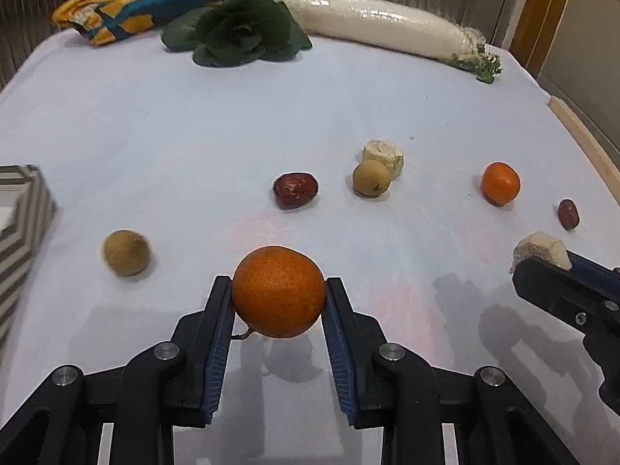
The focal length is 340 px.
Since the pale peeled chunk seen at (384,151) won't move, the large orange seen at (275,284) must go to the right in the image to meet it.
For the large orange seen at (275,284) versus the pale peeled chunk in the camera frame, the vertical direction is down.
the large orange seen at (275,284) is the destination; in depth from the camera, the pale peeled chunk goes closer
